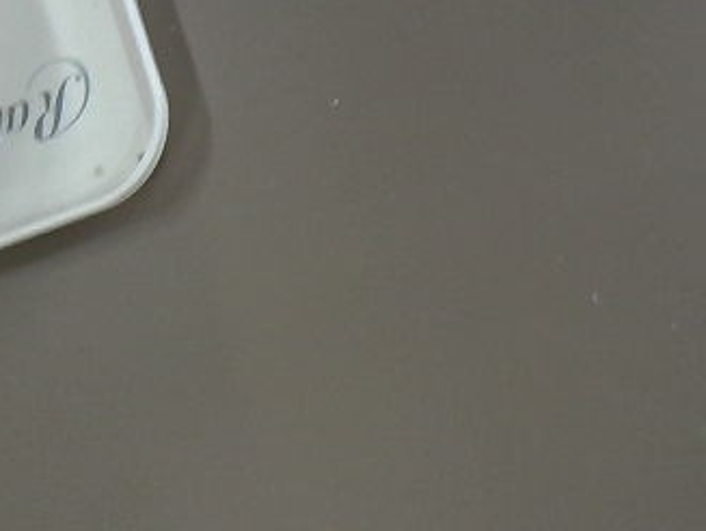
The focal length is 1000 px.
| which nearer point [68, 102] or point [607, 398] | point [607, 398] |
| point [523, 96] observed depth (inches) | 13.2 |
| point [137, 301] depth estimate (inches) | 14.5 |
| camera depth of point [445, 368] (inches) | 13.2 |
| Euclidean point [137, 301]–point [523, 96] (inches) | 6.1 |
